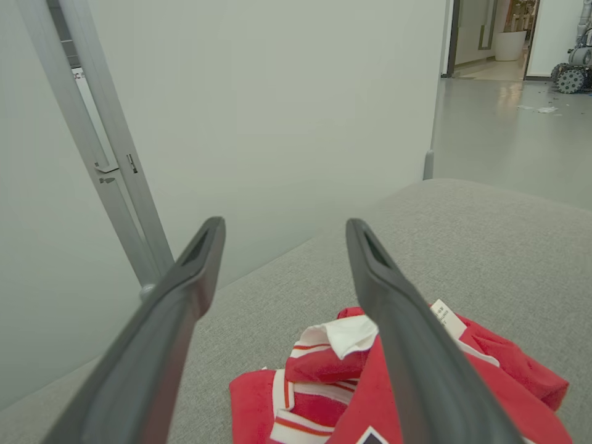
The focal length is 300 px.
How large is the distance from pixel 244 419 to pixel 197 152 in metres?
0.46

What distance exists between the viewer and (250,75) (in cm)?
56.8

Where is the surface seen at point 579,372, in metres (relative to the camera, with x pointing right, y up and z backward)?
(0.243, -0.129, -0.263)

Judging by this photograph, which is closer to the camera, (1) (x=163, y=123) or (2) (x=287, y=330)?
(2) (x=287, y=330)

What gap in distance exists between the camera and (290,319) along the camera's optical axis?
0.33 meters

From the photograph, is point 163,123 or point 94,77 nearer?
point 94,77

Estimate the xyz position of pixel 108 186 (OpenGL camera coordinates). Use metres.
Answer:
(-0.318, 0.060, -0.485)

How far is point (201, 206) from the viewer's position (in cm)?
60.3

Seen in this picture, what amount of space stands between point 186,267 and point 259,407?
19.4 centimetres

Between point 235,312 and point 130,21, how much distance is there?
45.5 cm

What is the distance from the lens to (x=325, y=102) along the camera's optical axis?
2.310ft

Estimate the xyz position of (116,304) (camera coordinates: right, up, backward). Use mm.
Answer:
(-346, -160, -558)

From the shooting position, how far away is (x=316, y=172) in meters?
0.76

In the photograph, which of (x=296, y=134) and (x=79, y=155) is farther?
(x=296, y=134)

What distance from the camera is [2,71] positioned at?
353mm

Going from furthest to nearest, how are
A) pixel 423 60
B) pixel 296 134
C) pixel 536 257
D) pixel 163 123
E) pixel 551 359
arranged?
pixel 423 60 → pixel 296 134 → pixel 163 123 → pixel 536 257 → pixel 551 359

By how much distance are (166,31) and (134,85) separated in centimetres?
10.2

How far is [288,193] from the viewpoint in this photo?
729mm

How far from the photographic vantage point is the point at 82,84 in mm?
418

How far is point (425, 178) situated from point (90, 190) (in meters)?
1.02

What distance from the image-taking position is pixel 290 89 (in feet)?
2.08

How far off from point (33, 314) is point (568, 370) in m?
0.71

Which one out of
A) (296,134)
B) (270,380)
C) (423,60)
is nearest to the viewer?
(270,380)
